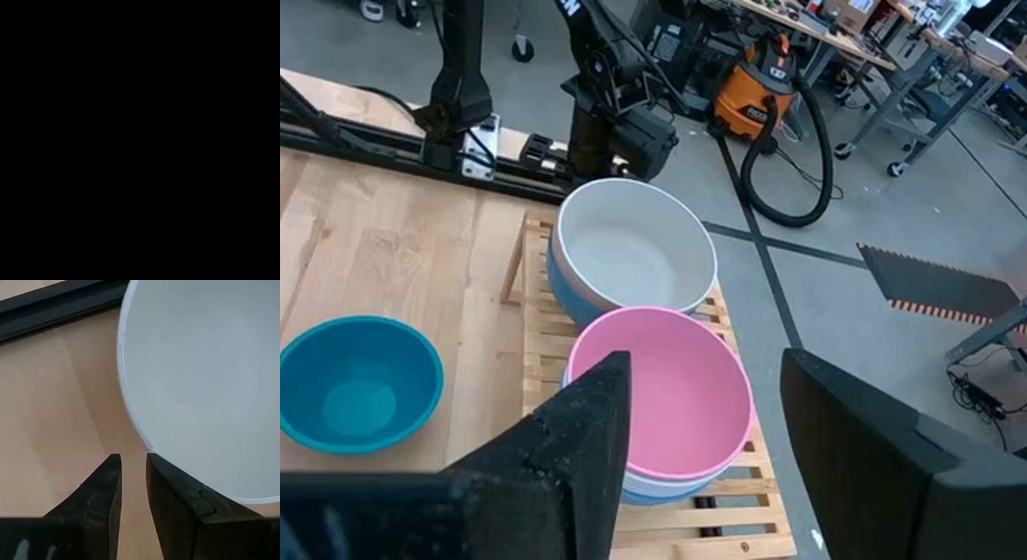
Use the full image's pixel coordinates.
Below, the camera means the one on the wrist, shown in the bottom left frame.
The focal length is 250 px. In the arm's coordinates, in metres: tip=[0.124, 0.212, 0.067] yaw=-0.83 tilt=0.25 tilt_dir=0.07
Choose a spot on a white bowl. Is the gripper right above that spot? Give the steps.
White bowl: pixel (240, 382)
Spot straight below the gripper: (107, 431)
Error right in the picture: about 0.095 m
Error up in the picture: about 0.036 m
Picture right, in the arm's axes = (cos(yaw), sin(yaw)) = (cos(-0.83), sin(-0.83)) = (0.675, -0.738)
Picture up, in the arm's axes = (-sin(yaw), cos(yaw)) = (0.738, 0.675)
Move = error right * picture right + error up * picture up = 0.095 * (0.675, -0.738) + 0.036 * (0.738, 0.675) = (0.091, -0.046) m
Goal = tip + move = (0.124, 0.212) + (0.091, -0.046) = (0.215, 0.166) m
Distance to move = sqrt(0.091^2 + (-0.046)^2) = 0.102 m
Lined up (within 0.02 m)? 0.102 >= 0.02, so no
